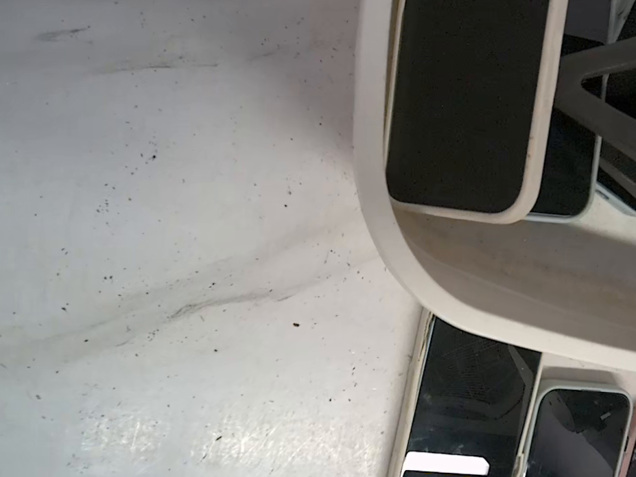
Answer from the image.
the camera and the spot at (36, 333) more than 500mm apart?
no
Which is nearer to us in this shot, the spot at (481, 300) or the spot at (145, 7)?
the spot at (481, 300)
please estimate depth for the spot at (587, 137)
about 206mm
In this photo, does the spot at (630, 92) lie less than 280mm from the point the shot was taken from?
yes
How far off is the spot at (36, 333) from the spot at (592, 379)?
about 283mm
